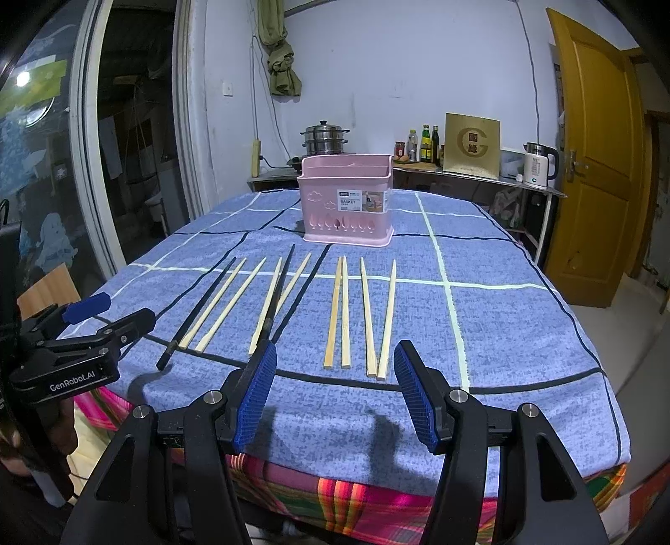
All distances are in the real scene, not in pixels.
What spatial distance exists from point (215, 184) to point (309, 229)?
1.087m

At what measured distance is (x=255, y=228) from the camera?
50.9 centimetres

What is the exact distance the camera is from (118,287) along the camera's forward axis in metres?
0.339

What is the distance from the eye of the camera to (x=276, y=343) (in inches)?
9.03

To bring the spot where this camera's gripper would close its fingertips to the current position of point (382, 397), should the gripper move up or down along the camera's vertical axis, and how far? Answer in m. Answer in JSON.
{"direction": "down", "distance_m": 0.048}

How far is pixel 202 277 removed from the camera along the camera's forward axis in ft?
1.131

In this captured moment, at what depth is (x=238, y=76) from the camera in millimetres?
1096

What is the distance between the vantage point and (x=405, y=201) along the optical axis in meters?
0.628

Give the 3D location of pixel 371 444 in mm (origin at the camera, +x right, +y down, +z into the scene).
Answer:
(23, 97, 131)

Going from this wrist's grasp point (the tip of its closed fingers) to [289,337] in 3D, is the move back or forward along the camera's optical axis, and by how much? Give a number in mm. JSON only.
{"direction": "forward", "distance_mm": 106}

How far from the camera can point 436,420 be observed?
0.067 meters

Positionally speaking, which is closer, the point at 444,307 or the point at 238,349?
the point at 238,349

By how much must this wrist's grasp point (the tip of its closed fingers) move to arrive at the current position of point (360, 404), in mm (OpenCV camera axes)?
(18, 51, 39)

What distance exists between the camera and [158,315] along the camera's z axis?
0.266m

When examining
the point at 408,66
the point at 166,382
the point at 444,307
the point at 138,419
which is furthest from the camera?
the point at 408,66

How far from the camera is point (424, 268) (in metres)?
0.327

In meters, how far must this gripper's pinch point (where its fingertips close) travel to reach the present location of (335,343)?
0.099

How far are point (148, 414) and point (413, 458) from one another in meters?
0.142

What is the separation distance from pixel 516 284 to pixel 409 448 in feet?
0.861

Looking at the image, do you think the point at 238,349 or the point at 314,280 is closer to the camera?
the point at 238,349

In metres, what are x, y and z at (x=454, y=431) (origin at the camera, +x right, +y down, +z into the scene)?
(0.036, 0.045, 0.062)

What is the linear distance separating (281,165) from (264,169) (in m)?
0.198

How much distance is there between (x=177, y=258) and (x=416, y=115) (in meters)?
1.639

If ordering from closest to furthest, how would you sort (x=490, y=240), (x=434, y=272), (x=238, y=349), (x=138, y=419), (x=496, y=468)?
1. (x=138, y=419)
2. (x=496, y=468)
3. (x=238, y=349)
4. (x=434, y=272)
5. (x=490, y=240)

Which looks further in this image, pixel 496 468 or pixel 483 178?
pixel 483 178

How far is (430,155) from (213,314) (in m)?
1.613

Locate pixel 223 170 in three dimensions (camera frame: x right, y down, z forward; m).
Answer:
(-0.608, -0.613, 1.244)
